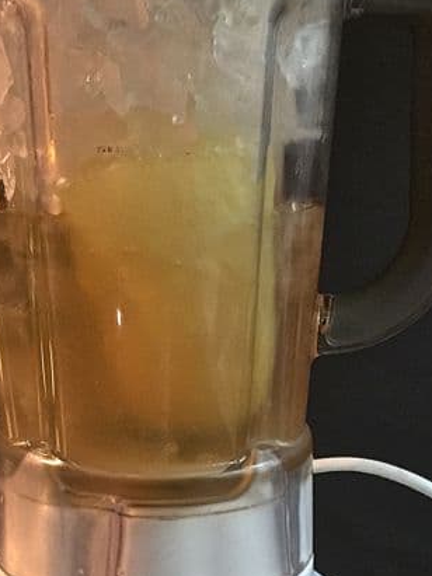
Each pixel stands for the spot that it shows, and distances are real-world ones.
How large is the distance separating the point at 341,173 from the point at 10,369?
0.91ft

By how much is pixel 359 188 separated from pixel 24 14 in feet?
1.01

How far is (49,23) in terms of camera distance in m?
0.58

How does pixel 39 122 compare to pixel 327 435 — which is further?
pixel 327 435

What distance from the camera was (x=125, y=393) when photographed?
2.03ft

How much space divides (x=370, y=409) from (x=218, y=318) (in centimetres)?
29

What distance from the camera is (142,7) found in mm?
573

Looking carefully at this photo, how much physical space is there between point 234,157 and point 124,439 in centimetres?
16

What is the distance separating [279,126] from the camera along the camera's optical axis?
0.62 meters

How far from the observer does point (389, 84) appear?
799 mm

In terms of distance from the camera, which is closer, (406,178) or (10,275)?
(10,275)

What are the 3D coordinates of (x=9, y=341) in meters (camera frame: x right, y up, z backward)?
(-0.12, -0.03, -0.66)

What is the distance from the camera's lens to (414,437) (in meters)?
0.88

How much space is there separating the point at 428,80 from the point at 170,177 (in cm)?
15

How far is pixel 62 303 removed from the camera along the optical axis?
2.02 feet

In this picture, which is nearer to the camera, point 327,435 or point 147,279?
point 147,279

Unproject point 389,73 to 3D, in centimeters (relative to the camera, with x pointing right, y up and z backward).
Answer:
(11, 14, -80)

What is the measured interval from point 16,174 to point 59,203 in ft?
0.11

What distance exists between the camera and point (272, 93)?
0.61 meters

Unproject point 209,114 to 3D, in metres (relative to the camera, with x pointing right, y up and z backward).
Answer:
(0.00, 0.08, -0.59)

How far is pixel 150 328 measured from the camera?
602 millimetres
